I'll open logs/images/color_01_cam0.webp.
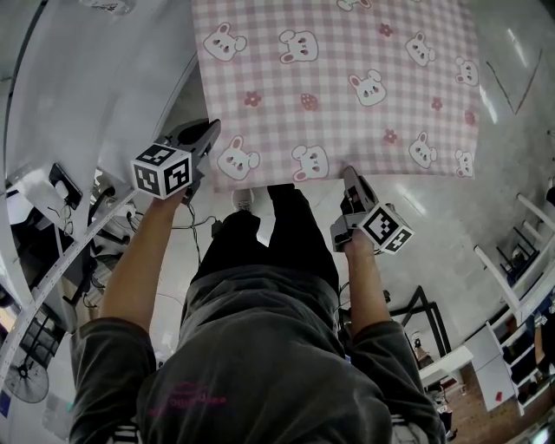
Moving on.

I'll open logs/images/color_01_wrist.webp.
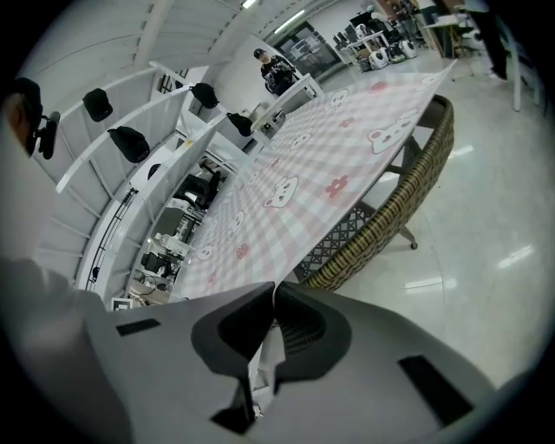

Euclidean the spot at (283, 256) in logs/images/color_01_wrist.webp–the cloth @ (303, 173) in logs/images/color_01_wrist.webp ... 150mm.
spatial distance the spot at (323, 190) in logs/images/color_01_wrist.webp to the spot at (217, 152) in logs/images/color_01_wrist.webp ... 1619mm.
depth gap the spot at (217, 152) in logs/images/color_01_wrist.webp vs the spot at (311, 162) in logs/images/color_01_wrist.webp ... 1142mm.
